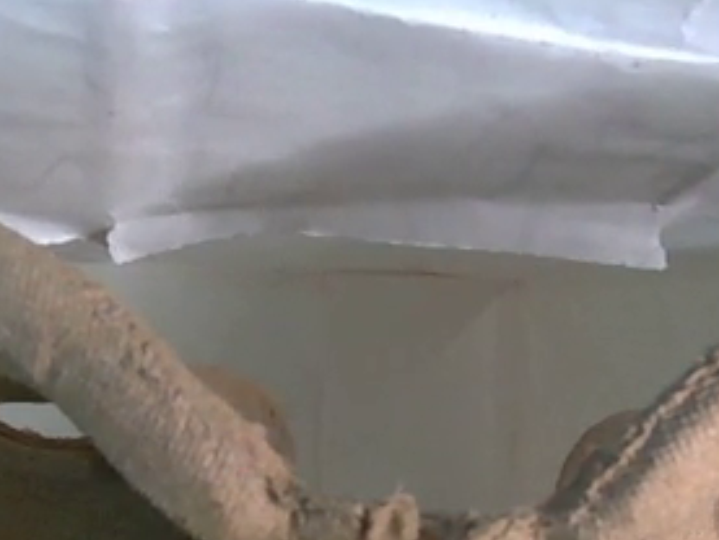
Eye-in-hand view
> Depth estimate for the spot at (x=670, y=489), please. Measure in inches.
Roughly 2.4 in.
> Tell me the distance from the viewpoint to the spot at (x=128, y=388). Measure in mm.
Maybe 65 mm.
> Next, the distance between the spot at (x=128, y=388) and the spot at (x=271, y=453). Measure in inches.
approx 0.4 in
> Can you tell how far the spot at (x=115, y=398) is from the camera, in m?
The spot at (x=115, y=398) sits about 0.065 m away.
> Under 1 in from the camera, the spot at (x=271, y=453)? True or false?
False
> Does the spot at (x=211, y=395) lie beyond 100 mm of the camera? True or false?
False
